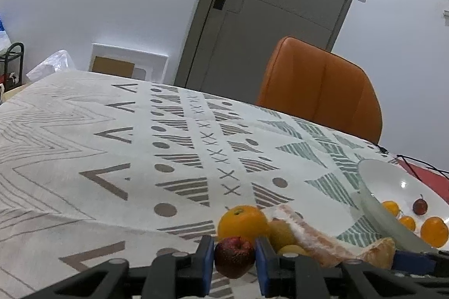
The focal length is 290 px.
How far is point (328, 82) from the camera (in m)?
0.841
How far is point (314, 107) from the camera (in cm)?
85.2
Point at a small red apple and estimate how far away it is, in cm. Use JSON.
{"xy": [234, 256], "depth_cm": 13.2}
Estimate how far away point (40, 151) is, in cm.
22.1
